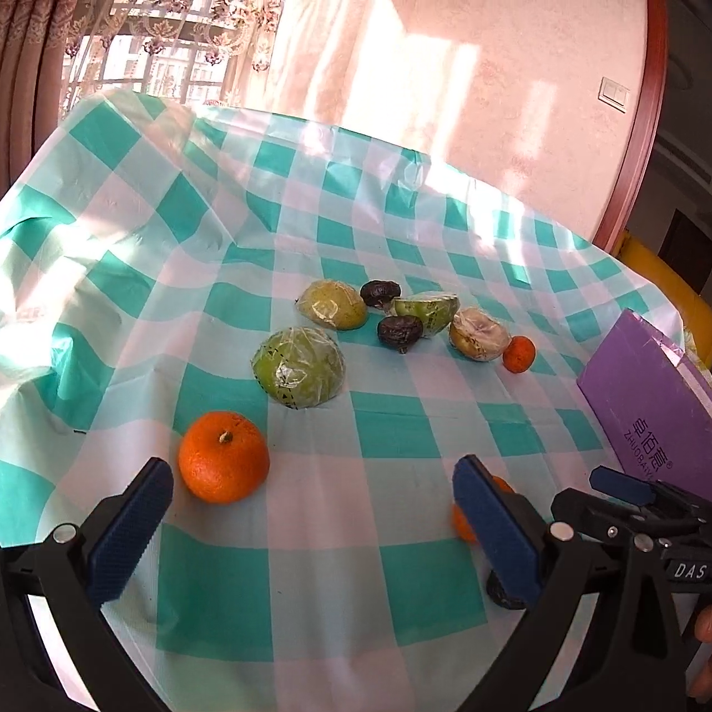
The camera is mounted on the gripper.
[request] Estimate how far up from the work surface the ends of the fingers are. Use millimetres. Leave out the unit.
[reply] 50
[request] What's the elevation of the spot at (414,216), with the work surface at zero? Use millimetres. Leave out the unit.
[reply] 48
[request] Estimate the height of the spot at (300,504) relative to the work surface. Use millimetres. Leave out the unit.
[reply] 0
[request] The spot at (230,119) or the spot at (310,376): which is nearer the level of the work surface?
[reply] spot at (310,376)
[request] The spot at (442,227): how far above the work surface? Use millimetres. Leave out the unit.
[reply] 47
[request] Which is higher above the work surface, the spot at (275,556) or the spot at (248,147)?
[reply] spot at (248,147)
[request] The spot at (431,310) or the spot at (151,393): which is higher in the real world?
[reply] spot at (431,310)
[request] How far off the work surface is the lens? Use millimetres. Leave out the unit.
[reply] 158
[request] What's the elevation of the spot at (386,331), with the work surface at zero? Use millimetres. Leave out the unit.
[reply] 17
